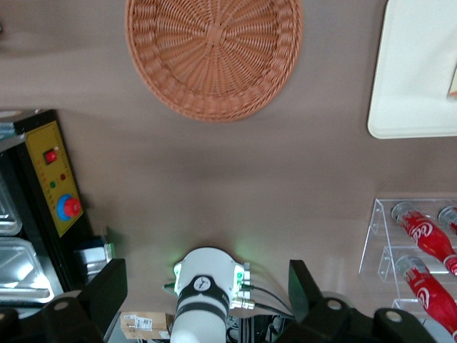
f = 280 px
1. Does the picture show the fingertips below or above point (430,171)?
below
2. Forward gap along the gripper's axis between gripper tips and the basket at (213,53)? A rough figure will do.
15 inches
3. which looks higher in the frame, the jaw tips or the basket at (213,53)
the basket at (213,53)
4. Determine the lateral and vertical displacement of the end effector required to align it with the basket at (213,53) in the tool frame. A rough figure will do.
left by 1 inch, then up by 8 inches
